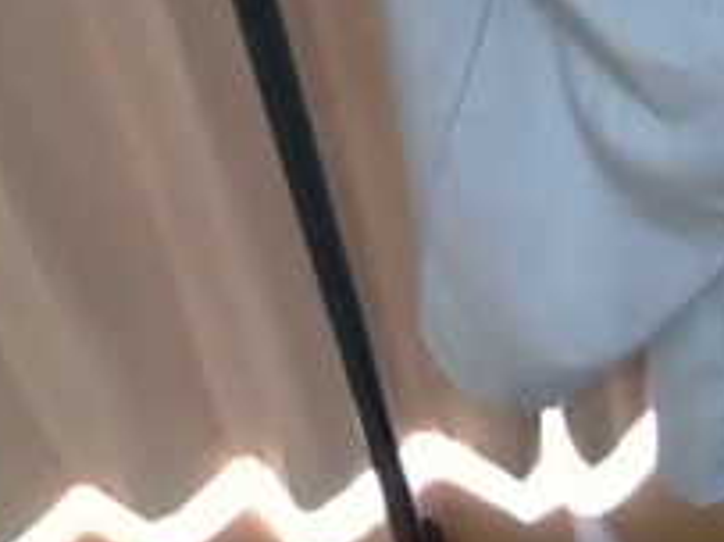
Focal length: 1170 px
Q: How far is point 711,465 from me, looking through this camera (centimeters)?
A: 84.1 cm from the camera.
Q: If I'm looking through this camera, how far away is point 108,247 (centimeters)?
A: Looks like 103.7 cm.
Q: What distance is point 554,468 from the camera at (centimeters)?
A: About 120.8 cm from the camera.
